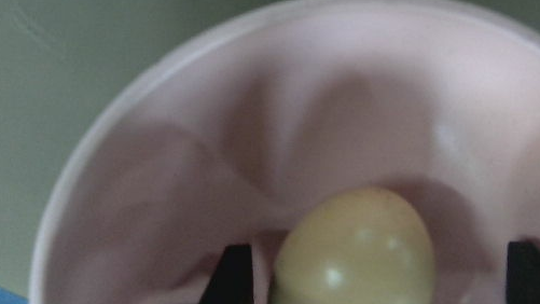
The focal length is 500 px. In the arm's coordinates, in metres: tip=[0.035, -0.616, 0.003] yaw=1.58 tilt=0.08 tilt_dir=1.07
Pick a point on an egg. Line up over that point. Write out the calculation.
Egg: at (355, 266)
Going straight down, the gripper lands at: (378, 261)
Offset right in the picture ≈ -0.012 m
Offset up in the picture ≈ 0.020 m
Picture right, in the arm's axes = (cos(yaw), sin(yaw)) = (cos(1.58), sin(1.58)) = (-0.009, 1.000)
Picture up, in the arm's axes = (-sin(yaw), cos(yaw)) = (-1.000, -0.009)
Move = offset right × picture right + offset up × picture up = -0.012 × (-0.009, 1.000) + 0.020 × (-1.000, -0.009) = (-0.020, -0.012) m
New position = tip + move = (0.035, -0.616) + (-0.020, -0.012) = (0.015, -0.628) m
Length of the move = √((-0.020)² + (-0.012)²) = 0.023 m
Already lined up (within 0.02 m)? 0.023 ≥ 0.02, so no
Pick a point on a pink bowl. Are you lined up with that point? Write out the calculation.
Pink bowl: at (429, 97)
Going straight down, the gripper lands at: (378, 261)
Offset right in the picture ≈ 0.012 m
Offset up in the picture ≈ 0.056 m
Picture right, in the arm's axes = (cos(yaw), sin(yaw)) = (cos(1.58), sin(1.58)) = (-0.009, 1.000)
Picture up, in the arm's axes = (-sin(yaw), cos(yaw)) = (-1.000, -0.009)
Move = offset right × picture right + offset up × picture up = 0.012 × (-0.009, 1.000) + 0.056 × (-1.000, -0.009) = (-0.056, 0.011) m
New position = tip + move = (0.035, -0.616) + (-0.056, 0.011) = (-0.021, -0.605) m
Length of the move = √((-0.056)² + 0.011²) = 0.057 m
Lined up (within 0.02 m)? 0.057 ≥ 0.02, so no
